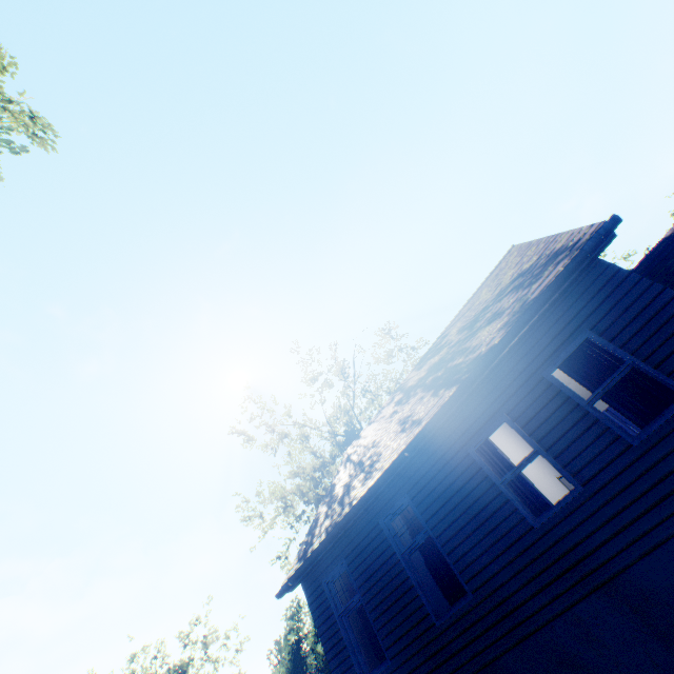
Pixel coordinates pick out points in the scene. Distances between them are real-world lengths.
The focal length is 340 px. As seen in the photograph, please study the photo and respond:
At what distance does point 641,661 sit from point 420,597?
133 inches

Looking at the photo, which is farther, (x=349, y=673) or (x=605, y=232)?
(x=349, y=673)

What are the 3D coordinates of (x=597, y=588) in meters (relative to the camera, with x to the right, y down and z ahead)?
(3.79, 3.65, 4.89)

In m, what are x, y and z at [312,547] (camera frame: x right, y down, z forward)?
(-0.66, 5.59, 8.97)

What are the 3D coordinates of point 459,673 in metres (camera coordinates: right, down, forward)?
(2.15, 5.90, 5.91)

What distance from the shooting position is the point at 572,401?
5613 millimetres

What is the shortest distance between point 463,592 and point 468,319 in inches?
275

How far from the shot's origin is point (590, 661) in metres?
4.78

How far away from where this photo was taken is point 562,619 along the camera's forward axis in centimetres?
509

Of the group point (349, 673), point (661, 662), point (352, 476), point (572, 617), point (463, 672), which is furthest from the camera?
point (352, 476)

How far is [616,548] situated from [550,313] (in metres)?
3.71

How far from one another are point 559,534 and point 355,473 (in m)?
5.92

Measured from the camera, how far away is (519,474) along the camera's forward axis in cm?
629

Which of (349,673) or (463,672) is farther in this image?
(349,673)

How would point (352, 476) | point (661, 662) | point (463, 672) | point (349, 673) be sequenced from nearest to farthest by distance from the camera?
point (661, 662), point (463, 672), point (349, 673), point (352, 476)

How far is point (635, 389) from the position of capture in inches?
211

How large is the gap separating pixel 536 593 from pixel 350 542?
4109mm

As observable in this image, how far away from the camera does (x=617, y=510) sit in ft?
16.2

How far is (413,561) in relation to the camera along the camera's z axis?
38.2 feet

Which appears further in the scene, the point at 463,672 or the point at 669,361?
the point at 463,672

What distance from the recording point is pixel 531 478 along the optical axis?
32.7ft

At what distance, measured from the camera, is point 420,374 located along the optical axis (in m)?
11.6

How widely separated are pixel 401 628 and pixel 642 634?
4101 mm
